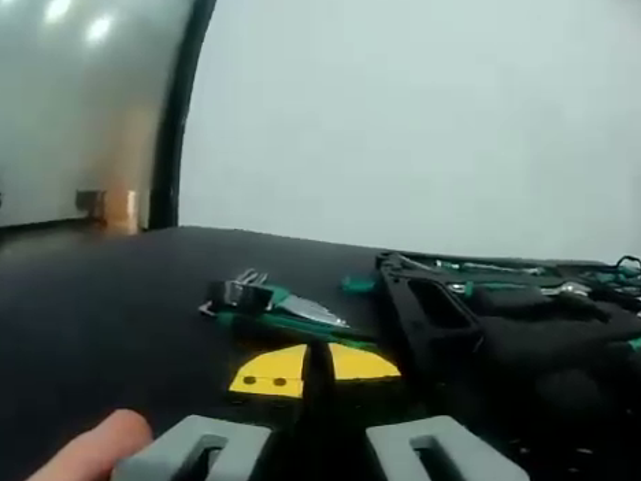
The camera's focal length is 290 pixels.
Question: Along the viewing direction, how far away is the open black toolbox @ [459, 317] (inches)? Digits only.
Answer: 6.5

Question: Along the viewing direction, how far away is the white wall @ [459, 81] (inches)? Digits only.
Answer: 21.7

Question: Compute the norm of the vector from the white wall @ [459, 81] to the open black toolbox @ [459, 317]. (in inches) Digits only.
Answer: 24.3

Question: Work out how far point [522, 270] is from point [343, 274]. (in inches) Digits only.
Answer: 9.7

